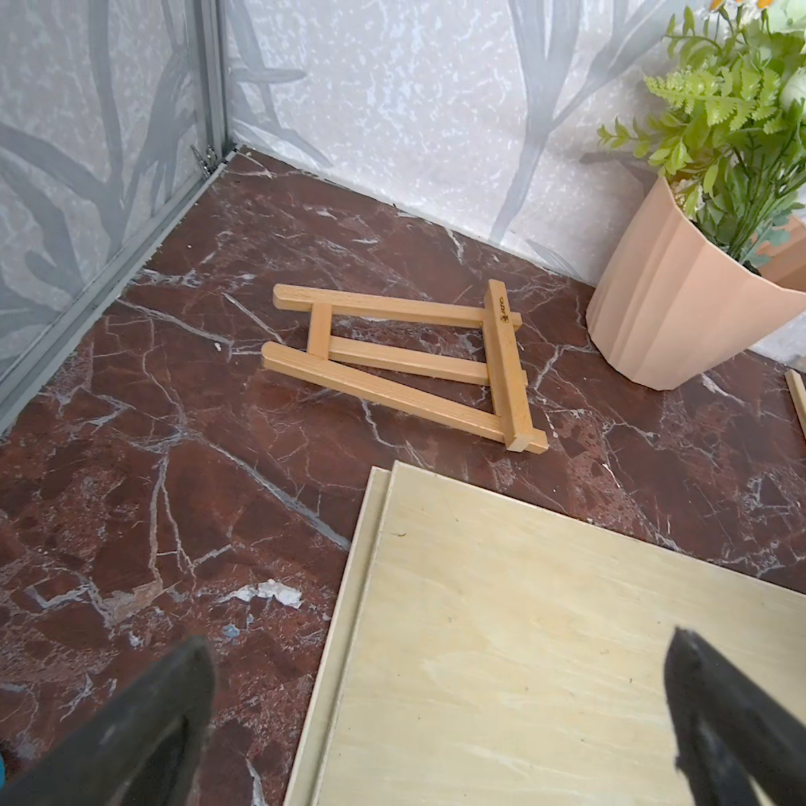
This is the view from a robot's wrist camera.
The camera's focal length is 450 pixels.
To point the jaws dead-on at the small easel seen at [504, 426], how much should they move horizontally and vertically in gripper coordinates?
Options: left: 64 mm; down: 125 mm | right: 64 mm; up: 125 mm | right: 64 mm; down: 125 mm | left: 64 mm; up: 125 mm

right: 64 mm; down: 125 mm

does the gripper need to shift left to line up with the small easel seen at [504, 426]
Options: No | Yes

No

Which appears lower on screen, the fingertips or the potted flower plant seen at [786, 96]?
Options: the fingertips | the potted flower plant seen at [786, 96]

the fingertips

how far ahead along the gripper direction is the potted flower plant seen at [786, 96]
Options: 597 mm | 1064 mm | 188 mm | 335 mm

335 mm

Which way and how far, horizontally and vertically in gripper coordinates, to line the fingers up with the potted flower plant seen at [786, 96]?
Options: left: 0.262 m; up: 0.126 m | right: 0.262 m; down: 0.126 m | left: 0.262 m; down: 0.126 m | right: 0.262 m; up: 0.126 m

right: 0.262 m; up: 0.126 m

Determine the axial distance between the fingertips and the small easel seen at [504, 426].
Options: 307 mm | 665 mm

307 mm

